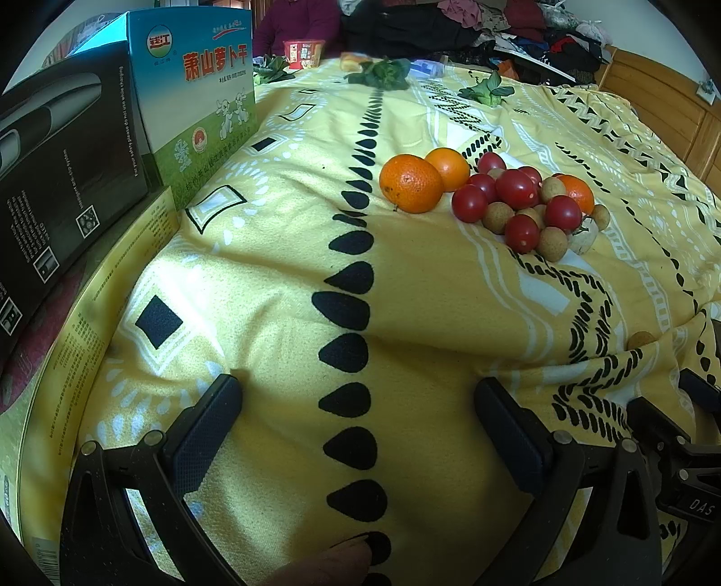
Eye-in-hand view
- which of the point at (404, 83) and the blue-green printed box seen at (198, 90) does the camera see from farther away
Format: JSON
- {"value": "point at (404, 83)"}
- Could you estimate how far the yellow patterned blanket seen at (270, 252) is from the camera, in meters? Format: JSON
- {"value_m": 0.120}
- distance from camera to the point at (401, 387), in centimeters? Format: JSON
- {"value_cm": 9.0}
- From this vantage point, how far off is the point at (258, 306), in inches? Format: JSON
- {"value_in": 3.8}
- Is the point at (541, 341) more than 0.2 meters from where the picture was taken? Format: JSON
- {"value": false}
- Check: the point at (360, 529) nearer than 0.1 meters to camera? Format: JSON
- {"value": true}
